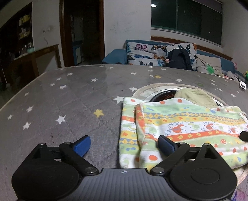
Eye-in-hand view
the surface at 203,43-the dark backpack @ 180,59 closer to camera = dark backpack @ 180,59
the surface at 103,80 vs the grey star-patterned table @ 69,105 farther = surface at 103,80
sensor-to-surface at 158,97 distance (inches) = 9.7
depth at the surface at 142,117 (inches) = 6.8
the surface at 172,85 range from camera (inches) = 12.1
